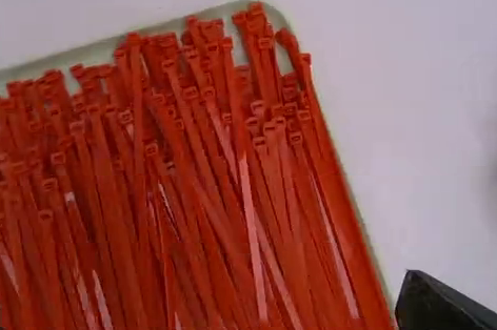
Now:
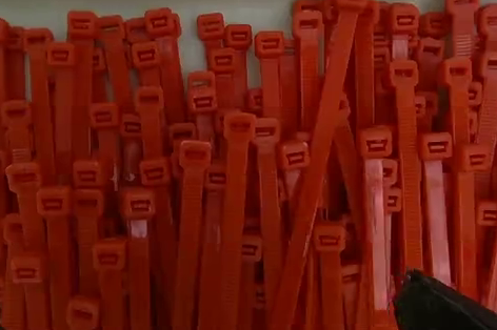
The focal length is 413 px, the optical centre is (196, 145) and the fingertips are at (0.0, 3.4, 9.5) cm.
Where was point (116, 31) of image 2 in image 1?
[32, 86]
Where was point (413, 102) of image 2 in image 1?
[177, 77]
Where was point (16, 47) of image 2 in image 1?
out of view
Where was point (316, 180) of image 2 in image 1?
[139, 125]
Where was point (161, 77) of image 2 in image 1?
[57, 101]
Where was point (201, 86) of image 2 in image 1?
[77, 99]
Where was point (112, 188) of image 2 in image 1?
[46, 157]
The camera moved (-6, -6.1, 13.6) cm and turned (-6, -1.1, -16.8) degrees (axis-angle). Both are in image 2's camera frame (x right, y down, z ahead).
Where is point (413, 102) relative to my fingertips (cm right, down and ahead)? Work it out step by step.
In image 1: (177, 77)
Lens distortion: small
Without the rotation = (177, 77) rotated by (6, 1.1, 16.8) degrees = (212, 31)
Disparity in x = 212 − 413 = -201 px
Pixels from centre = 212 − 196 = 16 px
Depth = (focal length × move right − pixels from centre × move ahead) ÷ disparity = (413 × (-6) − 16 × 13.6) ÷ (-201) = (-2478 − 217.6) ÷ (-201) = -2695.6 ÷ (-201) = 13.4 cm
Right of the camera = (x − centre x) × depth ÷ focal length = (413 − 196) × 13.4 ÷ 413 = 7.0 cm
Down from the camera = (y − centre y) × depth ÷ focal length = (102 − 145) × 13.4 ÷ 413 = -1.4 cm
Offset = (right, down, depth) − fingertips = (7.0, -1.4, 13.4) − (0.0, 3.4, 9.5) = (7.0, -4.8, 3.9) cm
Between the fingers? no
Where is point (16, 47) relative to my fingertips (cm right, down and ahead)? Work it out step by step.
In image 1: out of view, so can't triangulate
Depth by eye ≈ 13.9 cm
Right of the camera = (x − centre x) × depth ÷ focal length = (16 − 196) × 13.9 ÷ 413 = -6.1 cm
Down from the camera = (y − centre y) × depth ÷ focal length = (47 − 145) × 13.9 ÷ 413 = -3.3 cm
Offset = (right, down, depth) − fingertips = (-6.1, -3.3, 13.9) − (0.0, 3.4, 9.5) = (-6.1, -6.7, 4.4) cm
Between the fingers? no
